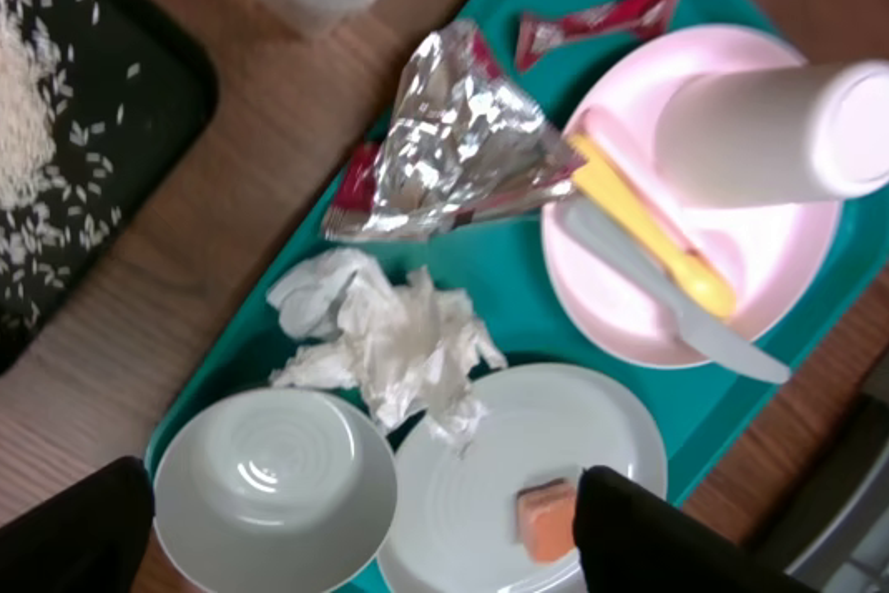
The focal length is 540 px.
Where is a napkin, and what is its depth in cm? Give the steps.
Position in the image: (402, 336)
Opposite edges: (268, 293), (466, 374)
Size in pixels = √((466 - 268)² + (374 - 293)²) = 214 px
Real size ≈ 10.2 cm
Depth = focal length · real size / size in pixels = 540 · 10.2 / 214 = 25.7 cm
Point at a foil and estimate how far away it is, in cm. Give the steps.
Position in the image: (472, 160)
Opposite edges: (337, 240), (526, 93)
Size in pixels = √((526 - 337)² + (240 - 93)²) = 239 px
Real size ≈ 12.0 cm
Depth = focal length · real size / size in pixels = 540 · 12.0 / 239 = 27.1 cm
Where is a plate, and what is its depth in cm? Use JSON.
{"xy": [565, 424], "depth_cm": 33.1}
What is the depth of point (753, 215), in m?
0.318
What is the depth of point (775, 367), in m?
0.314
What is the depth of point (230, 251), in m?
0.282
